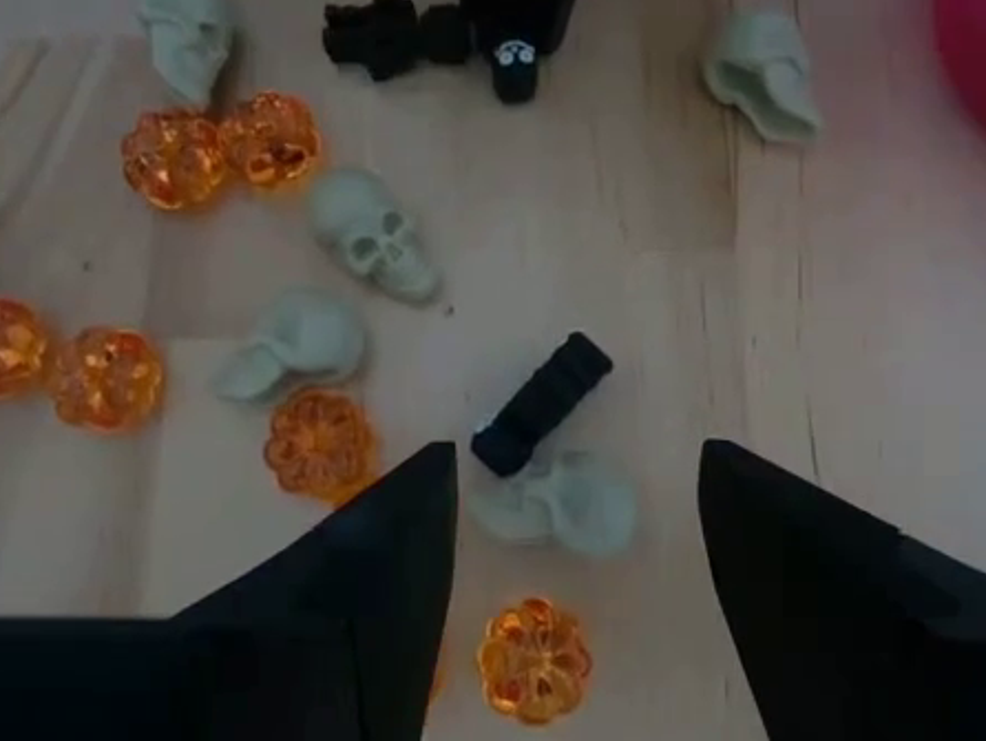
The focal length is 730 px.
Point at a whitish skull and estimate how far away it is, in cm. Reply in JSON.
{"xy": [363, 228], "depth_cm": 15.5}
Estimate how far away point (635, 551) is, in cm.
15.8
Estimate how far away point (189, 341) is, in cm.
16.8
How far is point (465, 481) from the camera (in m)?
0.161
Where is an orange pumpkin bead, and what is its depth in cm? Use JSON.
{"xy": [536, 664], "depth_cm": 14.2}
